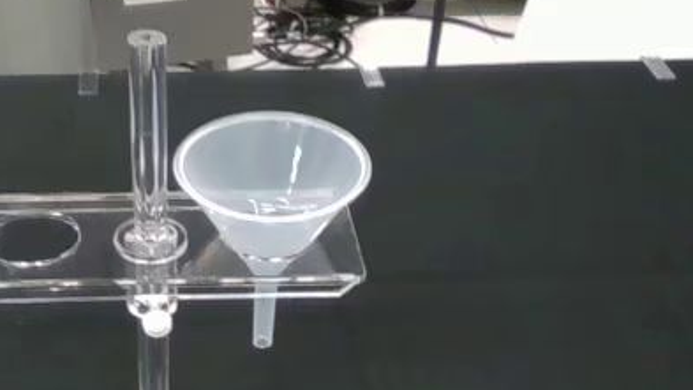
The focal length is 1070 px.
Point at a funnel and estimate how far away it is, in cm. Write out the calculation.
Position in the image: (270, 175)
Edge pixels: (175, 163), (311, 245)
Size in the image = sqrt((311 - 175)**2 + (245 - 163)**2) = 159 px
Physical size ~ 7.2 cm
Distance = focal length * physical size / size in the image = 1070 * 7.2 / 159 = 48.5 cm
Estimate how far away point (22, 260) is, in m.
0.52
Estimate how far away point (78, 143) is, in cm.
93.4
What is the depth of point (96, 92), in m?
1.01
